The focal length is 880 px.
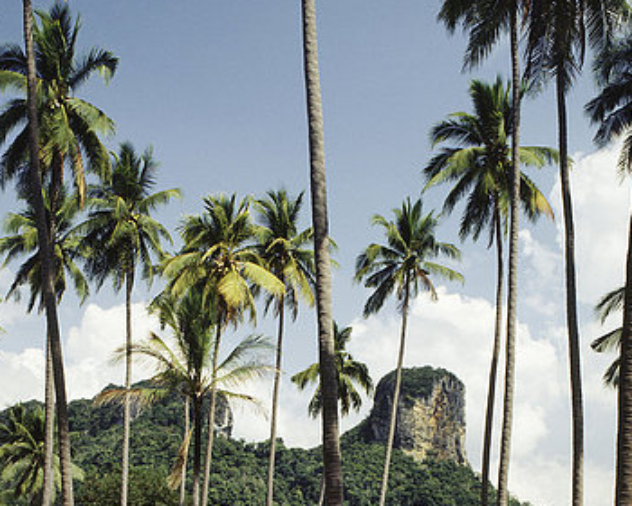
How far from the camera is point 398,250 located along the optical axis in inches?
1405

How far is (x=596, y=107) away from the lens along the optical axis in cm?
2639

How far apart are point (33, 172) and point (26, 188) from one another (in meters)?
7.42

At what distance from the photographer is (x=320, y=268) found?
14.1 meters

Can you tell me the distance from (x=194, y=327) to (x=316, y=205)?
43.8ft

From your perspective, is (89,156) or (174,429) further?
(174,429)

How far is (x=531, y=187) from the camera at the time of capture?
2814 cm

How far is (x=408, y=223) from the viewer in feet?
116

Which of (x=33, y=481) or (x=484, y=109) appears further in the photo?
(x=33, y=481)

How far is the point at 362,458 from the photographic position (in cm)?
7488

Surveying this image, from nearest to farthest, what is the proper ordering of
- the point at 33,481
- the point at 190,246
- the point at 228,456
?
1. the point at 190,246
2. the point at 33,481
3. the point at 228,456

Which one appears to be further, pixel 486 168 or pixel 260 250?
pixel 260 250

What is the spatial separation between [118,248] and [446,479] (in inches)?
2141

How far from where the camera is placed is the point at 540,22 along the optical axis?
67.3 ft

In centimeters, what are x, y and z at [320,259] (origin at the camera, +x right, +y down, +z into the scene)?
(7, 10, 1407)

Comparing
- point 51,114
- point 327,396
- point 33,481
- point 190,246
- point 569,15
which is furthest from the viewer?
point 33,481

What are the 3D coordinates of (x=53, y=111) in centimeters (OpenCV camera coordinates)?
(-744, -401, 2470)

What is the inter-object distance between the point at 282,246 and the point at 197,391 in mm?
9278

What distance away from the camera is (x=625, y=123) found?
25.9m

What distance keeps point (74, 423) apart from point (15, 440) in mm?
30798

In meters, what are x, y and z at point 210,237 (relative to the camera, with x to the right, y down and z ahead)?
(-3.61, -0.52, 29.84)

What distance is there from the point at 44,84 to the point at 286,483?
46984 millimetres

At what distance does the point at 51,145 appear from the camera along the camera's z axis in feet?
79.7
